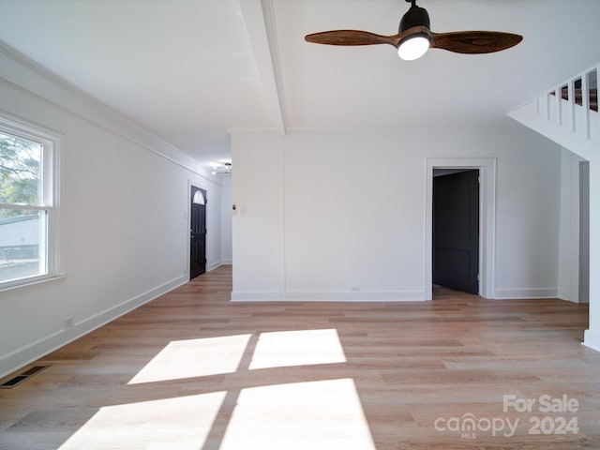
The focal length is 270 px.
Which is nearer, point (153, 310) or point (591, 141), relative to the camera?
point (591, 141)

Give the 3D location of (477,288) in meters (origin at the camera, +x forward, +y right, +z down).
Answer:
(4.61, 3.02, 1.08)

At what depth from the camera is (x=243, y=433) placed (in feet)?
5.34

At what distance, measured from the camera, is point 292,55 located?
241 cm

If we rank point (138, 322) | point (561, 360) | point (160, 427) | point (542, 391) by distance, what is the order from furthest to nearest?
1. point (138, 322)
2. point (561, 360)
3. point (542, 391)
4. point (160, 427)

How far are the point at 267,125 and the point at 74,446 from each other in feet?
12.9

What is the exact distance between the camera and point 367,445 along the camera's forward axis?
5.02ft

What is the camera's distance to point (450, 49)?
6.31 feet

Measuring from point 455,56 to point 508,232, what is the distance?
3.29 meters

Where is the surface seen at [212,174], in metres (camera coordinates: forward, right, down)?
(7.58, -2.45, -1.40)

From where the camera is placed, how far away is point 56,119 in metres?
2.75

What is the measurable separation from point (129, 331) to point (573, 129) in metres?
5.44

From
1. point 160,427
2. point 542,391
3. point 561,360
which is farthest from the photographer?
point 561,360

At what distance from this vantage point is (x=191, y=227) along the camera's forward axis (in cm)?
619

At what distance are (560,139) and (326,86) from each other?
2711 mm

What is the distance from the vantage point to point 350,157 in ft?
14.5

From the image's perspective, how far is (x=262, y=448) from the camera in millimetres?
1519

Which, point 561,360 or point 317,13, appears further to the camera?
point 561,360

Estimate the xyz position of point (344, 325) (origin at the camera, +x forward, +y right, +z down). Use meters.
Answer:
(3.33, 0.55, 1.24)

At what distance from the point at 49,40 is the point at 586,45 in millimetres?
4488

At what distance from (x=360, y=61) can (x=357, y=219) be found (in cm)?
240

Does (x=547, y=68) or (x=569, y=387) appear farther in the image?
(x=547, y=68)

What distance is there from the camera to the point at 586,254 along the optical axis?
426 centimetres
